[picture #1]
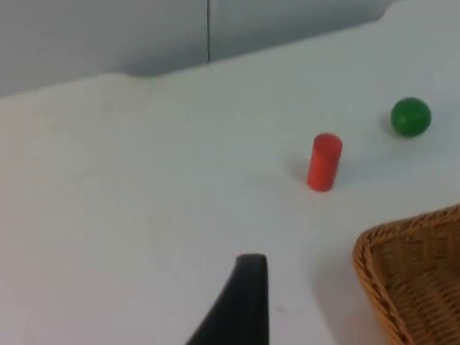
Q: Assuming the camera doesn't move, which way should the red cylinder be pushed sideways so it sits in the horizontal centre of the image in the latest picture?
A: Left.
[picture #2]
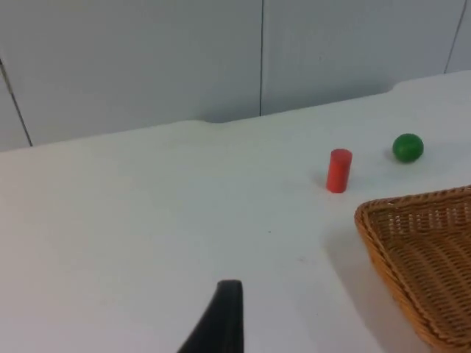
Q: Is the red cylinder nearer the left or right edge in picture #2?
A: Right.
